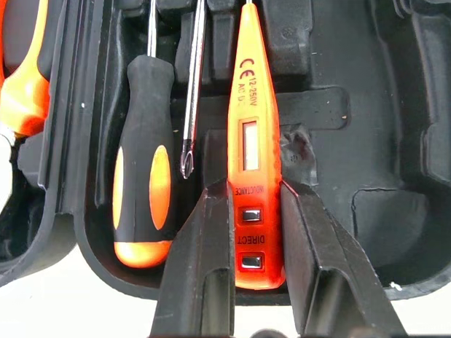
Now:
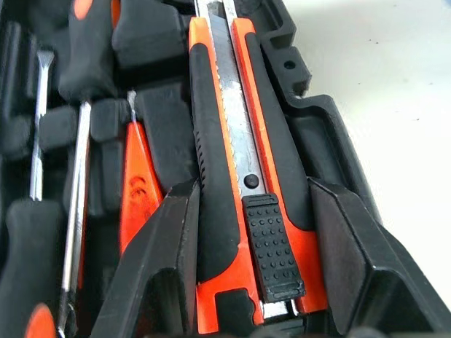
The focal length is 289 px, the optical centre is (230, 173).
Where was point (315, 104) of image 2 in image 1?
[450, 2]
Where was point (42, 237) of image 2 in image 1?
[161, 91]
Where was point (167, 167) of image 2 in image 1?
[280, 46]
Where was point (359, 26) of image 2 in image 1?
out of view
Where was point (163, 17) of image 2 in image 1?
out of view
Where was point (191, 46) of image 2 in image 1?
out of view
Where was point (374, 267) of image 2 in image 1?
on the gripper
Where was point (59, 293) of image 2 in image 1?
[173, 140]
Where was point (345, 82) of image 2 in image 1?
out of view
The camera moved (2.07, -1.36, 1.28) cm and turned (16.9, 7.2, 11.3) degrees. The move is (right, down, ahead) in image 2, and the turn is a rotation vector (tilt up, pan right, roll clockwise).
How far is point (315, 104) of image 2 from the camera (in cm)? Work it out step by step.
Same point in image 1: (450, 2)
Lens distortion: small
With the camera's turn undone = (450, 2) rotated by (-16.9, -7.2, -11.3) degrees = (353, 82)
Shift in x = 353 − 315 = 38 px
Pixels from centre = 353 − 230 = 123 px
Depth = (focal length × move right − pixels from centre × move ahead) ÷ shift = (289 × 2.07 − 123 × 1.28) ÷ 38 = (598.23 − 157.44) ÷ 38 = 440.79 ÷ 38 = 11.6 cm
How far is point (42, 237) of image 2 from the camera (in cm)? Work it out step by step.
Same point in image 1: (161, 91)
Lens distortion: small
With the camera's turn undone = (161, 91) rotated by (-16.9, -7.2, -11.3) degrees = (117, 195)
Shift in x = 117 − 42 = 75 px
Pixels from centre = 117 − 230 = -113 px
Depth = (focal length × move right − pixels from centre × move ahead) ÷ shift = (289 × 2.07 − (-113) × 1.28) ÷ 75 = (598.23 − (-144.64)) ÷ 75 = 742.87 ÷ 75 = 9.9 cm
